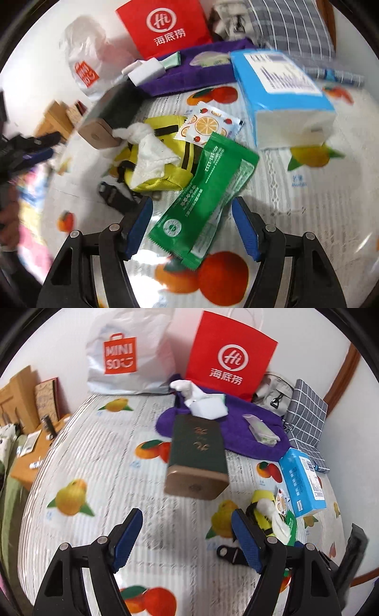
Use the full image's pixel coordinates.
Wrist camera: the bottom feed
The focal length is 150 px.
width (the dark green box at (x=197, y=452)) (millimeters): 76
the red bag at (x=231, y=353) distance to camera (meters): 0.281
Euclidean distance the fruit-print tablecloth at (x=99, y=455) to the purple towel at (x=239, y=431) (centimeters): 31.7
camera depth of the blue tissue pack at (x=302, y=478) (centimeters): 24.0
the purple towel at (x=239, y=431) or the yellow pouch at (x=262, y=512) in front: yellow pouch
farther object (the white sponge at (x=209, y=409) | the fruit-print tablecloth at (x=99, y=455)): white sponge
